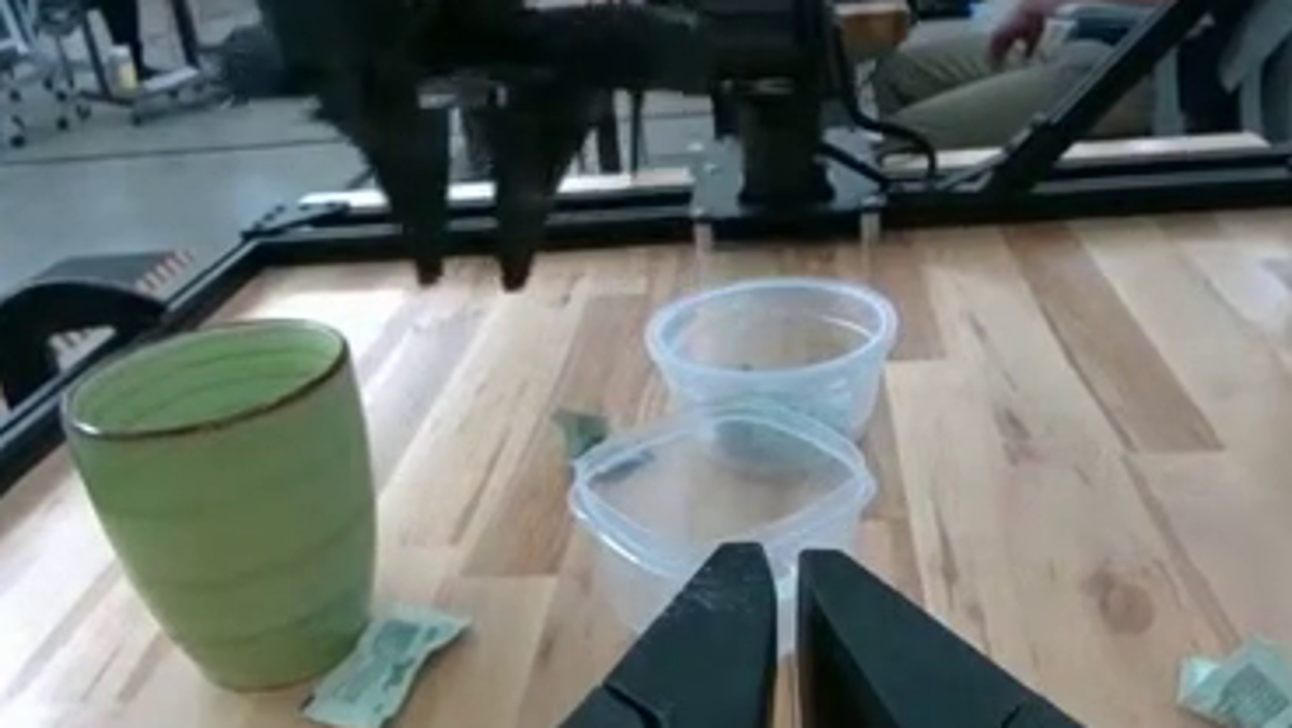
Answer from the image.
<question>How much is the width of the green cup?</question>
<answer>The true width of the green cup is 8.1 cm.</answer>
